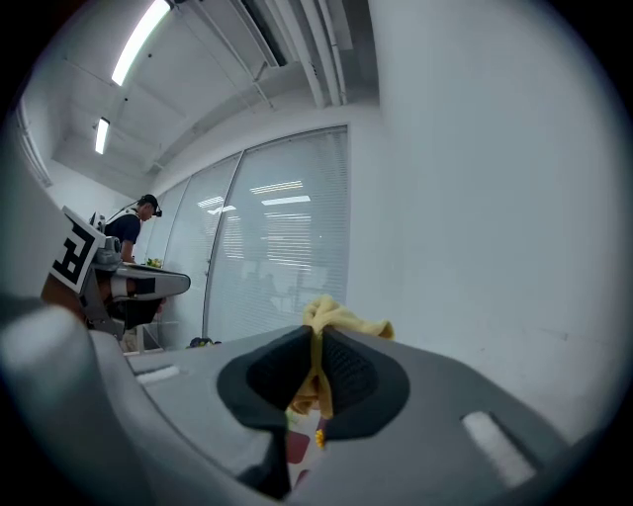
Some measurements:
Query: camera to point column 414, row 315 distance pls
A. 131 millimeters
B. 242 millimeters
C. 447 millimeters
Result: C
Query: how far away is point column 295, row 302 from the camera in this shot
A. 808 millimeters
B. 1146 millimeters
Result: A
Query: Tell me how far into the scene point column 185, row 195 sits, measured from the camera.
A. 2883 millimeters
B. 1548 millimeters
Result: B
Query: Which one is less deep in the scene, point column 422, row 275 or point column 322, row 291?
A. point column 422, row 275
B. point column 322, row 291
Result: A
Query: What distance separates point column 257, row 341 from the camera?
A. 43 millimeters
B. 75 millimeters
Result: B
